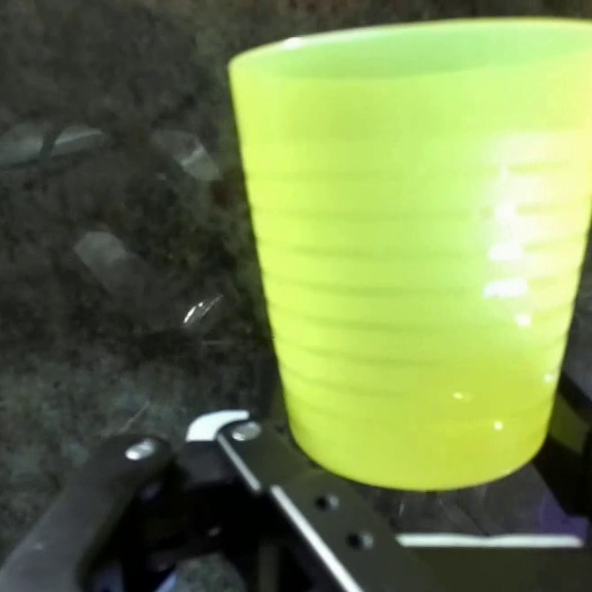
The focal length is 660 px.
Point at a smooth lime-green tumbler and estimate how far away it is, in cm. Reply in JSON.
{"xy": [423, 127], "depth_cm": 9.4}
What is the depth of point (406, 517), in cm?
19.3
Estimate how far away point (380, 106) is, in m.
0.094
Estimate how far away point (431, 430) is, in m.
0.121
